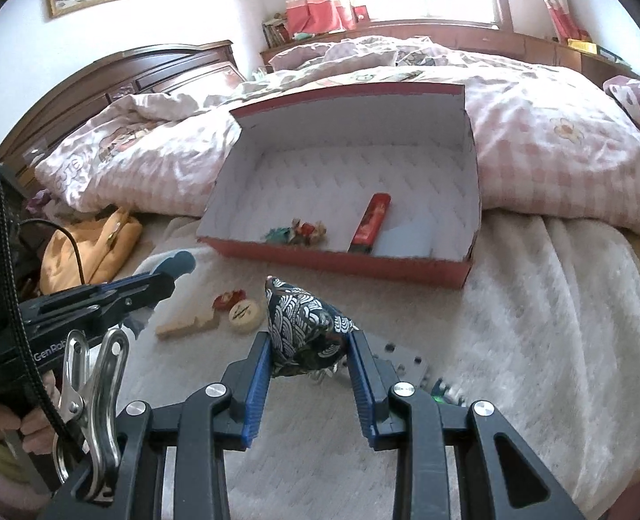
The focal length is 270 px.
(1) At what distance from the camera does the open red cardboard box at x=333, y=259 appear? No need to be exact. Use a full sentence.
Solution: The estimated depth of the open red cardboard box at x=333, y=259 from the camera is 0.23 meters.
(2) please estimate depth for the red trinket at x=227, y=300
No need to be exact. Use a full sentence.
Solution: The scene depth at the red trinket at x=227, y=300 is 0.25 meters.
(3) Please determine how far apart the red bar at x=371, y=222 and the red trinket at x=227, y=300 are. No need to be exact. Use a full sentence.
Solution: From the red bar at x=371, y=222 to the red trinket at x=227, y=300 it is 0.15 meters.
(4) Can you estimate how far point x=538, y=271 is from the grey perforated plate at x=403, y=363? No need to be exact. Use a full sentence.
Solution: A string stretched from the grey perforated plate at x=403, y=363 to point x=538, y=271 would measure 0.15 meters.
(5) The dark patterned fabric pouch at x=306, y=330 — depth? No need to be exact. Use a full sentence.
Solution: Looking through the camera, the dark patterned fabric pouch at x=306, y=330 is about 0.10 meters away.
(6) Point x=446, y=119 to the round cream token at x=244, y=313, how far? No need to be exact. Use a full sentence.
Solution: The direct distance between point x=446, y=119 and the round cream token at x=244, y=313 works out to 0.28 meters.
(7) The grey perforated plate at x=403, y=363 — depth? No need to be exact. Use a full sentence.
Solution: Along the camera's viewing axis, the grey perforated plate at x=403, y=363 is 0.17 meters out.
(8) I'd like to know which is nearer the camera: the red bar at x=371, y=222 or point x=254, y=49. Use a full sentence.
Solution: Comparing the red bar at x=371, y=222 with point x=254, y=49, the nearer to the camera is the red bar at x=371, y=222.
